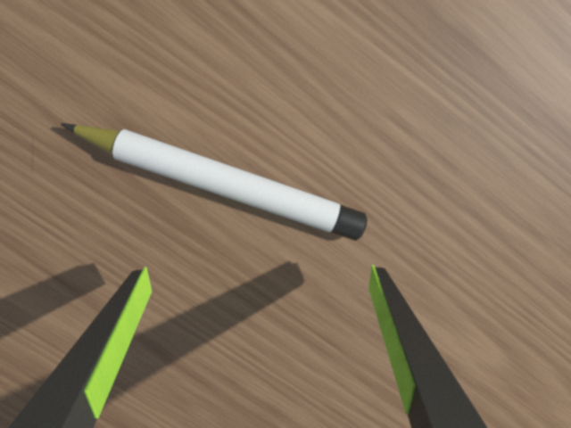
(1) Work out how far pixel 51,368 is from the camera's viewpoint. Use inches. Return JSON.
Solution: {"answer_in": 5.6}
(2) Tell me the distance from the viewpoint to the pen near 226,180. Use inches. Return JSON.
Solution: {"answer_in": 4.6}
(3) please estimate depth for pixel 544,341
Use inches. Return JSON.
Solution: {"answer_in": 5.5}
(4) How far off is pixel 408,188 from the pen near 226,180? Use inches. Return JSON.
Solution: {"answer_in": 2.3}
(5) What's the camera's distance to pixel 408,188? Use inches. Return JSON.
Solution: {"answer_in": 5.0}
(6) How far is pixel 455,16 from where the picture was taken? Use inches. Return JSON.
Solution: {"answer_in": 4.5}
